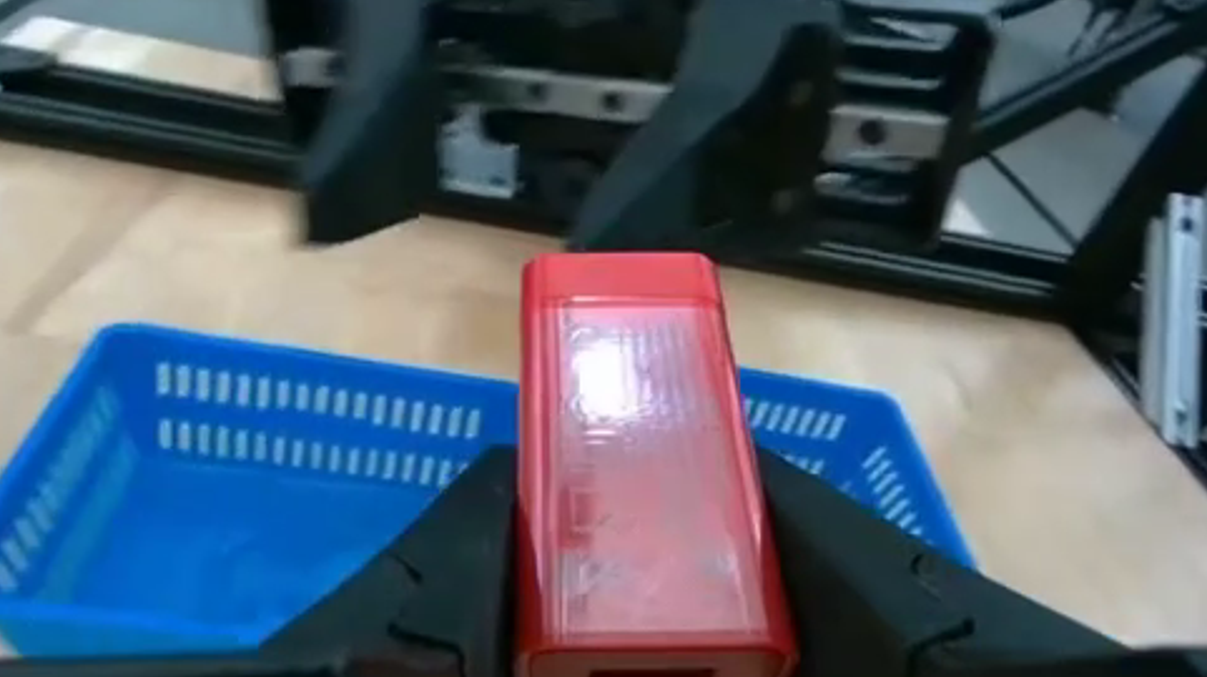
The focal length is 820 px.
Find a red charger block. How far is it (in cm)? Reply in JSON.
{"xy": [653, 620], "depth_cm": 7.6}
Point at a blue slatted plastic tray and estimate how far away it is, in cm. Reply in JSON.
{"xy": [229, 462], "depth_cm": 30.7}
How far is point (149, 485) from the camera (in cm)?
29.5
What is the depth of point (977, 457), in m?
0.415
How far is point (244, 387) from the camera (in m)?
0.292
